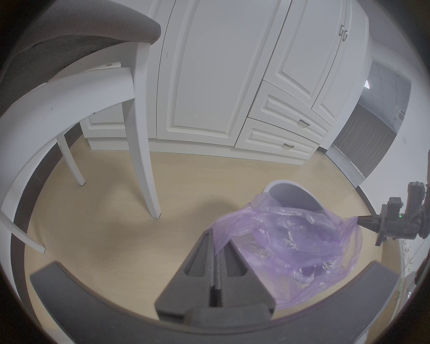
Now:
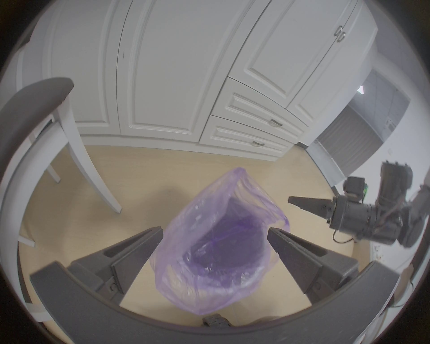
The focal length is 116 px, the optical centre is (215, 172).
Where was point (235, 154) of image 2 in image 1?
[267, 158]
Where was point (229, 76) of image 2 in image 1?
[263, 80]
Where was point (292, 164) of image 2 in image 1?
[317, 167]
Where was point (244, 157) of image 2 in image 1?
[274, 161]
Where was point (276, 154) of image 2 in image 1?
[304, 157]
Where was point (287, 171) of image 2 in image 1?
[315, 174]
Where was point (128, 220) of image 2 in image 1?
[169, 226]
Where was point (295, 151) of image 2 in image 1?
[317, 155]
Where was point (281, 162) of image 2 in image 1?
[308, 165]
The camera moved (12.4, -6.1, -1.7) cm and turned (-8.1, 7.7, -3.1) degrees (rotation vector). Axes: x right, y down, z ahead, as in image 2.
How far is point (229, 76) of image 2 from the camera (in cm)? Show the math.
In image 1: (263, 80)
Lens distortion: too large to triangulate
Depth by eye ~ 37.5 cm
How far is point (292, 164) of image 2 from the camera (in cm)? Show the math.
In image 1: (317, 167)
Lens distortion: too large to triangulate
Depth by eye ~ 125.5 cm
